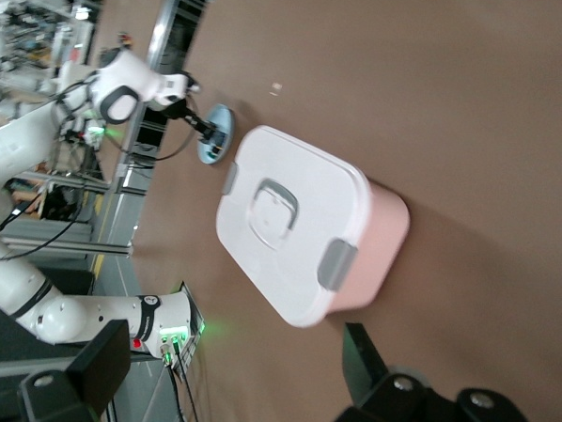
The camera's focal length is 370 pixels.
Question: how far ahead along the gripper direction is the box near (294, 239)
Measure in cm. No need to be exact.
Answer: 36

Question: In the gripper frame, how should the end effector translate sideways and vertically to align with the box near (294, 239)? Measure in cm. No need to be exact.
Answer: right by 6, then down by 4

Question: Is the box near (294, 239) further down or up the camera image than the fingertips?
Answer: up

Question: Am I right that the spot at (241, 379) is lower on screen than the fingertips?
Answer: yes

